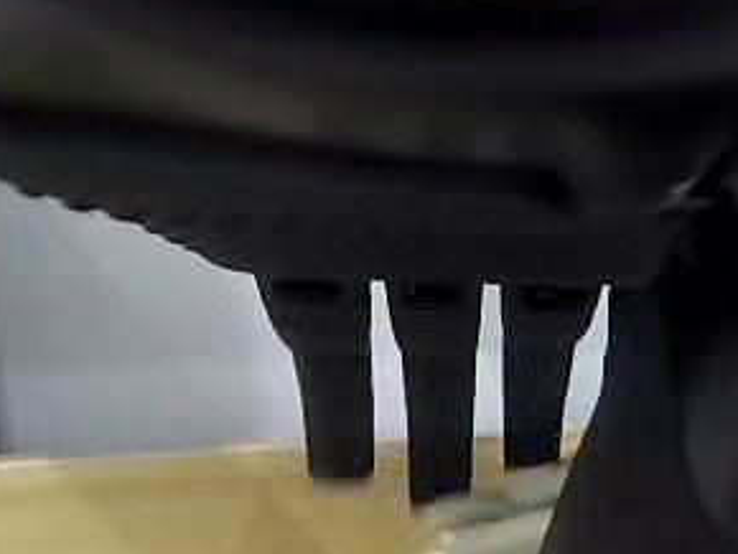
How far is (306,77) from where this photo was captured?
5.6cm

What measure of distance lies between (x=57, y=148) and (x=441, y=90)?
0.029 m

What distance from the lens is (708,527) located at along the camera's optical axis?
0.058m

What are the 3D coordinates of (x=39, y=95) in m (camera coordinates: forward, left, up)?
(0.061, 0.022, 0.012)

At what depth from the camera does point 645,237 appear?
0.224 ft

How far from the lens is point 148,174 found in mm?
65

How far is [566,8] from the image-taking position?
0.050 meters

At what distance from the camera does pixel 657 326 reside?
65mm

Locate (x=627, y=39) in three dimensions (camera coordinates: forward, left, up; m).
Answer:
(0.050, -0.016, 0.015)

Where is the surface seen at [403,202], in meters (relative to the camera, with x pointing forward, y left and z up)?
(0.066, -0.003, 0.006)

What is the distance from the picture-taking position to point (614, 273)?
7.6 cm

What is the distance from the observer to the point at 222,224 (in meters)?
0.072

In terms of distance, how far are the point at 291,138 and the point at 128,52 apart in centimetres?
1.1

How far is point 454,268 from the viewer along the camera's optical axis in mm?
77

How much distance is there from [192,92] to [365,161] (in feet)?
0.040
